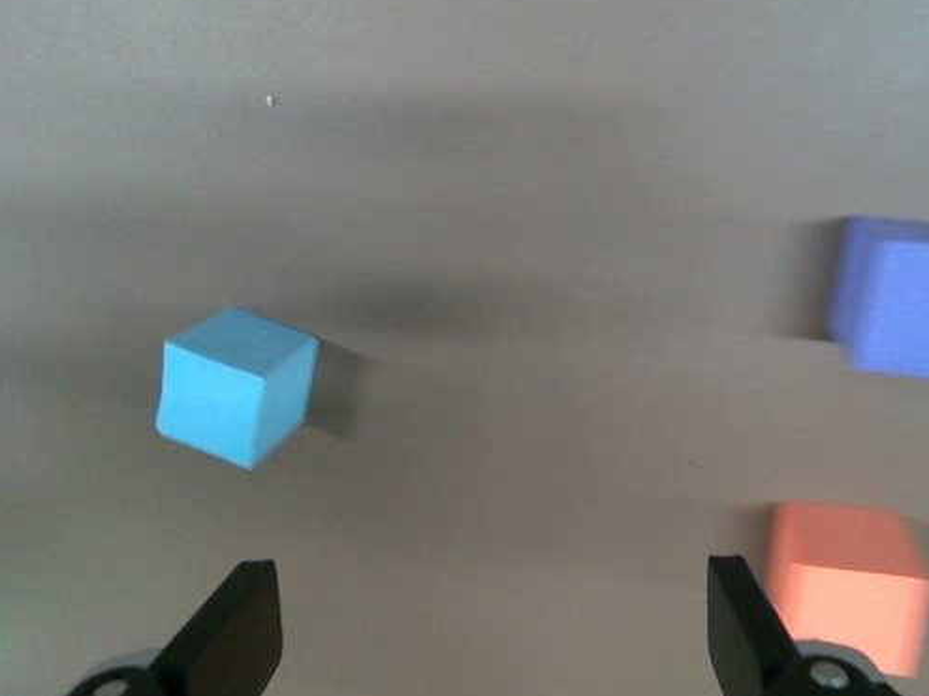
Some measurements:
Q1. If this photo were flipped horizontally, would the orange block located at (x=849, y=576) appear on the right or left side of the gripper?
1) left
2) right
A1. 1

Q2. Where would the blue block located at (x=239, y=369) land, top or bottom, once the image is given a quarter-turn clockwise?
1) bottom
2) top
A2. 2

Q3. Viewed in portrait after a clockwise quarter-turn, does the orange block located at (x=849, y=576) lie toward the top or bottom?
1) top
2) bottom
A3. 2

